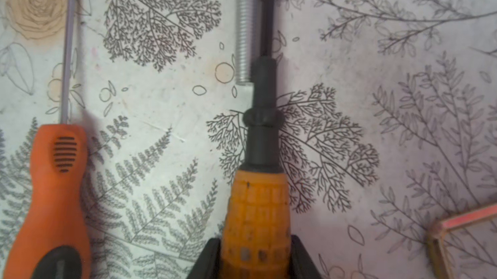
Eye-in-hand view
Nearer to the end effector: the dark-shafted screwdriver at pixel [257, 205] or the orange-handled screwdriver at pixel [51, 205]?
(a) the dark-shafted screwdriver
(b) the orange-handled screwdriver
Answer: a
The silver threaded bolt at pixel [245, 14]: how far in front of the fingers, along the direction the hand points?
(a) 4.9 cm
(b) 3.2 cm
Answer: a
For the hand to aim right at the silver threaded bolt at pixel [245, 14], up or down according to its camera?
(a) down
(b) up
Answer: b
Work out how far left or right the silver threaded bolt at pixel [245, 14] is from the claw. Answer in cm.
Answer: Left by 0.2 cm.
